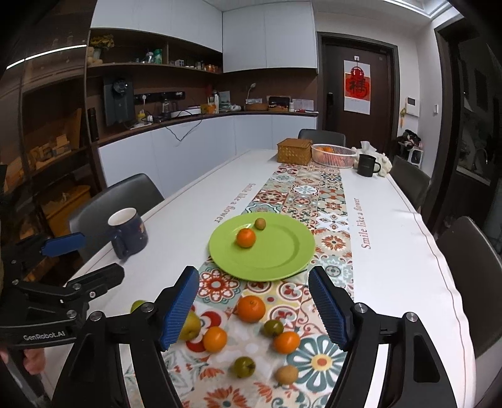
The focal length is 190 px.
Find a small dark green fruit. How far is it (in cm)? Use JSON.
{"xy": [273, 327], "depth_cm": 23.2}
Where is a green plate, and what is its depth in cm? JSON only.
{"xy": [282, 251], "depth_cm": 39.3}
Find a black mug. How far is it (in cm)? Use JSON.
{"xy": [368, 165], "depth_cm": 78.2}
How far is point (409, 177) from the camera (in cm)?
66.2
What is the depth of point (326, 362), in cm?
19.4
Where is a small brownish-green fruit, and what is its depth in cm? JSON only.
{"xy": [260, 223], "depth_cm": 44.8}
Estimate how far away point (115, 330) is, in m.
0.06
